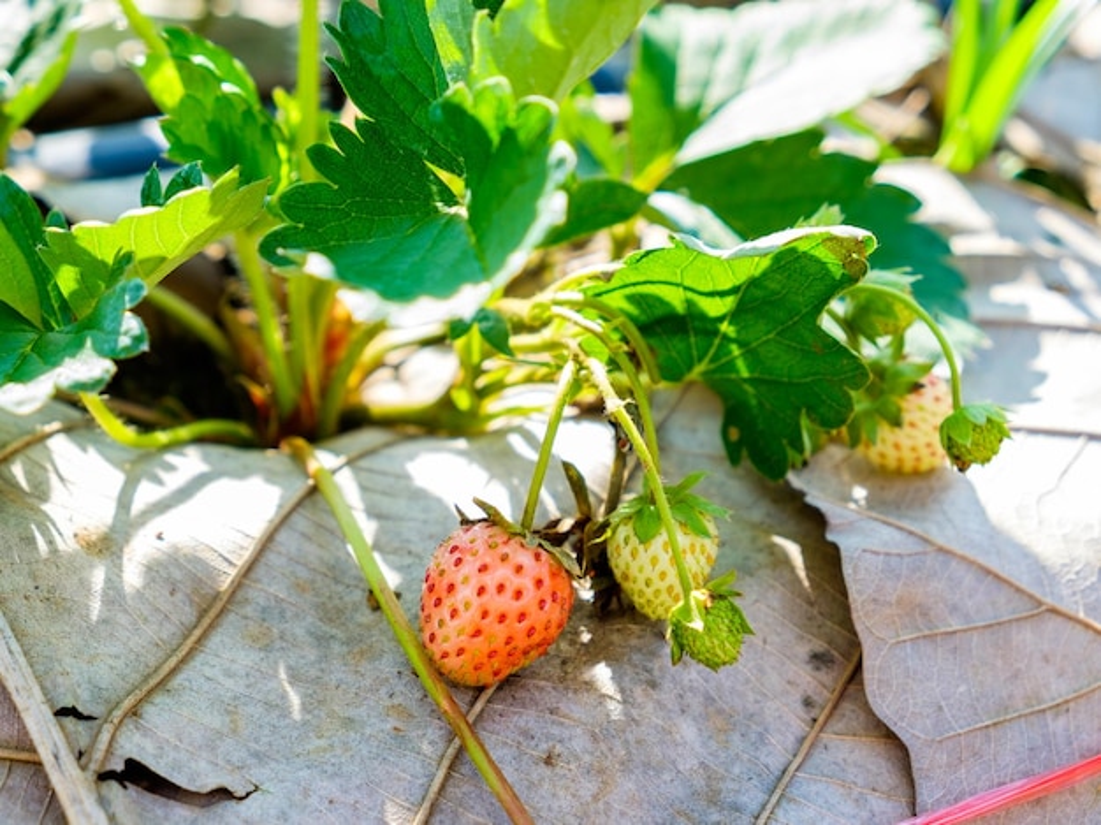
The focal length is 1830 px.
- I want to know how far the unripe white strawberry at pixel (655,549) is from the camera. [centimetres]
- Around 35.0 cm.
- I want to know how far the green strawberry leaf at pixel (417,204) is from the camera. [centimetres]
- Around 35.0 cm.
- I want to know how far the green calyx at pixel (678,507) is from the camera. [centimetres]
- Around 35.4 cm.
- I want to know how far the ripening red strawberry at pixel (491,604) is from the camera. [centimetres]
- Around 34.1 cm.
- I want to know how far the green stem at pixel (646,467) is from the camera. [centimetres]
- Around 34.4 cm.
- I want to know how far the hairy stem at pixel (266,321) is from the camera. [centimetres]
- Around 43.5 cm.
